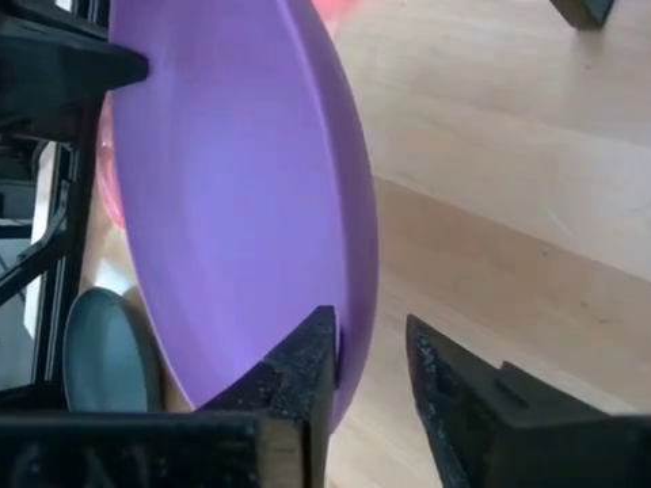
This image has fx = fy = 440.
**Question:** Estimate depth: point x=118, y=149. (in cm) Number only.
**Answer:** 22.6

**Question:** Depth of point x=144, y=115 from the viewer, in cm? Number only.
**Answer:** 21.3

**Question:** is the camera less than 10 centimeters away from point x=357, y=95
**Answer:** no

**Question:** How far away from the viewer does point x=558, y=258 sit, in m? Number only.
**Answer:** 0.186

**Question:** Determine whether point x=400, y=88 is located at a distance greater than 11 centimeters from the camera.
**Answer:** yes

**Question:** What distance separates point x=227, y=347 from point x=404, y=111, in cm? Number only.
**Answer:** 14.8

